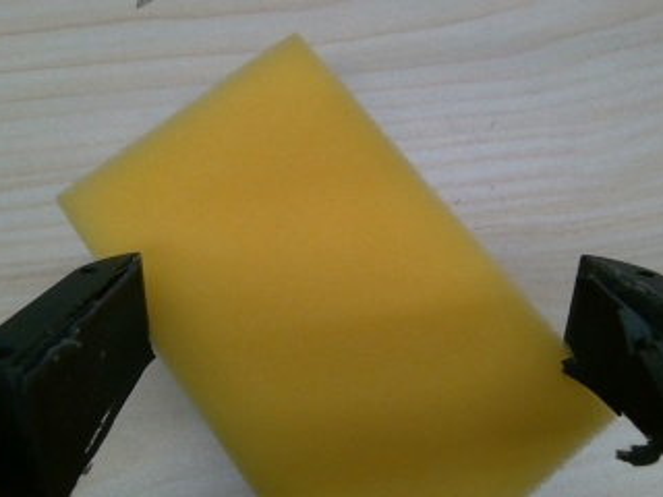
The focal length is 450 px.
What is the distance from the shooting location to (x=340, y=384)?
0.090 m

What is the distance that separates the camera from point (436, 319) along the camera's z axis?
0.303ft

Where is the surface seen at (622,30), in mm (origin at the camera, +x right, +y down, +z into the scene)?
(97, -73, 151)

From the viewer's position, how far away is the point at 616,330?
0.079 m

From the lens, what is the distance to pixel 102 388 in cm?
7.3

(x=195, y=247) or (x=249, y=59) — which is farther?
(x=249, y=59)

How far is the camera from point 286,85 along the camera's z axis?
0.336 ft

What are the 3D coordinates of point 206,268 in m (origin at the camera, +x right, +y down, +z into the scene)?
(-0.026, 0.004, 0.094)

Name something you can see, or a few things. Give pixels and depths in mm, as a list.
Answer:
- sponge (313,280): 94 mm

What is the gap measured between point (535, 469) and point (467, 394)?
19mm

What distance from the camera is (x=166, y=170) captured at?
0.099 meters

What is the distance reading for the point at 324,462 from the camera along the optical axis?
8.7 cm

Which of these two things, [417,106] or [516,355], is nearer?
[516,355]

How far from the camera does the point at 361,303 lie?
9.3 centimetres

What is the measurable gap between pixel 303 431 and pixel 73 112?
125 millimetres

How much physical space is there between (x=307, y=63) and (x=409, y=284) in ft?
0.182

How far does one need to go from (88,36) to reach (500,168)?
143 mm

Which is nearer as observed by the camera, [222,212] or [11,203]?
[222,212]
